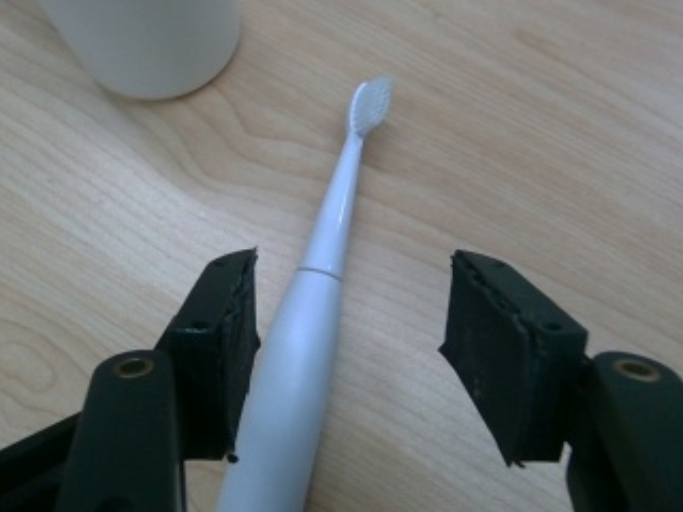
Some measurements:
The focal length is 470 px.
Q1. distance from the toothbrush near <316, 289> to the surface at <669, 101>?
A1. About 17.2 cm.

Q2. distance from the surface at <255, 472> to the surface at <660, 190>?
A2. About 18.2 cm.

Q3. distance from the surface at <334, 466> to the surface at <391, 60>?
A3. About 16.4 cm.

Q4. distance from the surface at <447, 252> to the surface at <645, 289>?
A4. About 7.3 cm.

